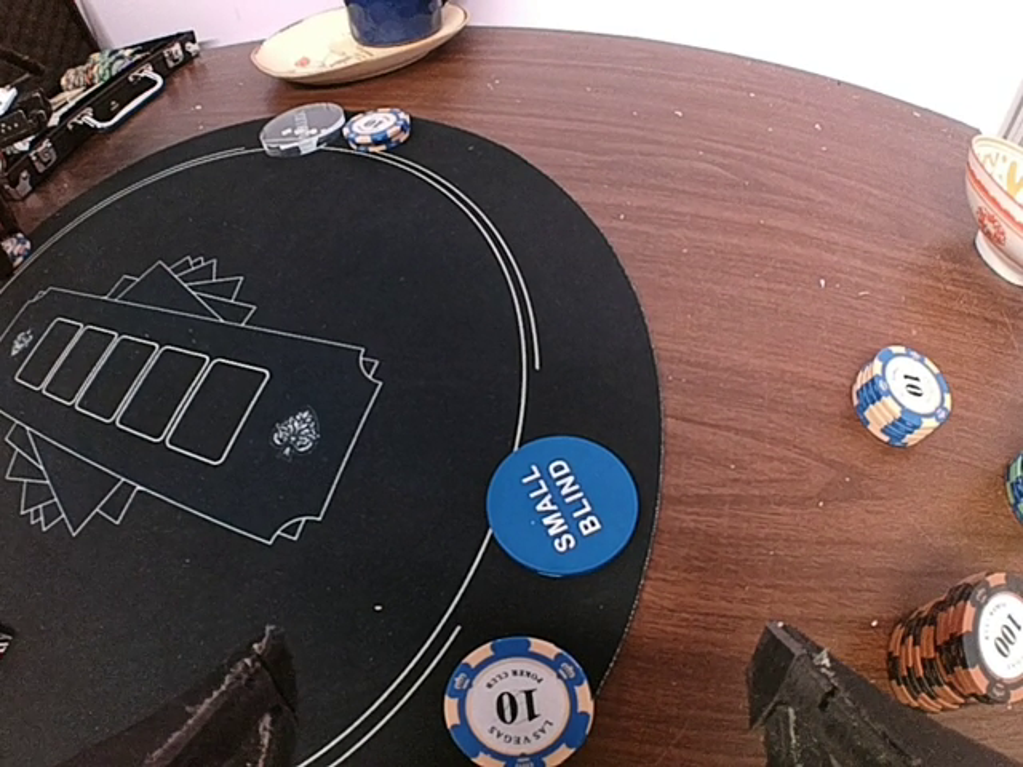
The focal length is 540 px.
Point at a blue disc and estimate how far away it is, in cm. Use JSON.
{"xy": [563, 507], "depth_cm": 16.9}
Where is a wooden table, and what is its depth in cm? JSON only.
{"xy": [768, 238], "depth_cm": 25.4}
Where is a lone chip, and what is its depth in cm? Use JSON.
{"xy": [518, 699], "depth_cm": 12.9}
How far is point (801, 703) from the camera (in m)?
0.073
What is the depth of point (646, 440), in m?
0.187
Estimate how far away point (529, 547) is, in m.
0.162
